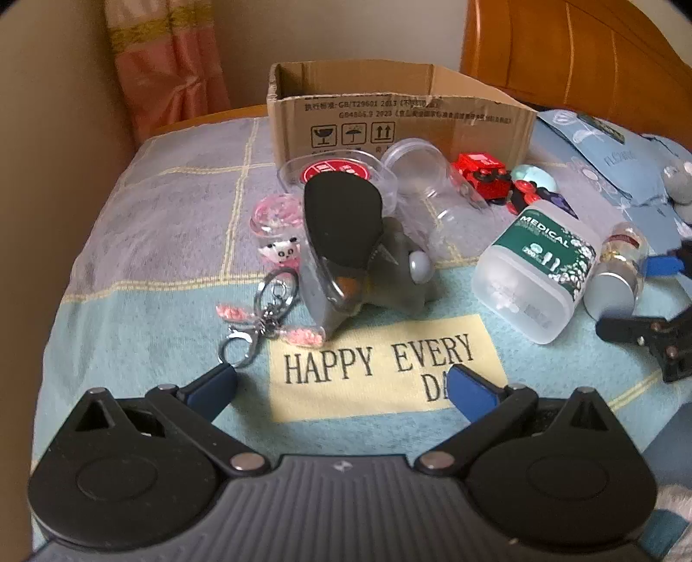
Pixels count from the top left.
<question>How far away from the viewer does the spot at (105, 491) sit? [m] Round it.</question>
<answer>0.04 m</answer>
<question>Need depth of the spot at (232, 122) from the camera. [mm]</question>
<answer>369 mm</answer>
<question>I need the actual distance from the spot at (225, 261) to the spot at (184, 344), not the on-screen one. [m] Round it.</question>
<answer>0.07 m</answer>
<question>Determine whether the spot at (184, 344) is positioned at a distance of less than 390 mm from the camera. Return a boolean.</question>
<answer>true</answer>
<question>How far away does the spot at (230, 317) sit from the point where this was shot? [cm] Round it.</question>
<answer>17 cm</answer>
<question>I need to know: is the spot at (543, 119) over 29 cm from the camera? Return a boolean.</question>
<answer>true</answer>
